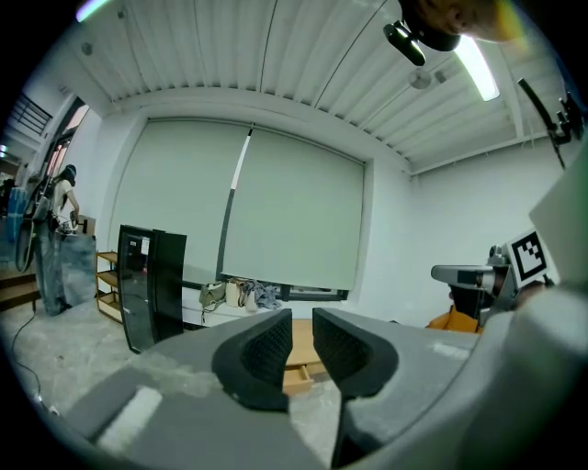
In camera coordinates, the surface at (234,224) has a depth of 1449 millimetres.
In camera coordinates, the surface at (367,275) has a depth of 1654 millimetres.
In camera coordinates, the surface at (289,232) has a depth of 1598 millimetres.
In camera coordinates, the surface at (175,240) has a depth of 827 millimetres.
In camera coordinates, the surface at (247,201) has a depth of 1477 millimetres.
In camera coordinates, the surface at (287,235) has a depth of 1591 millimetres.
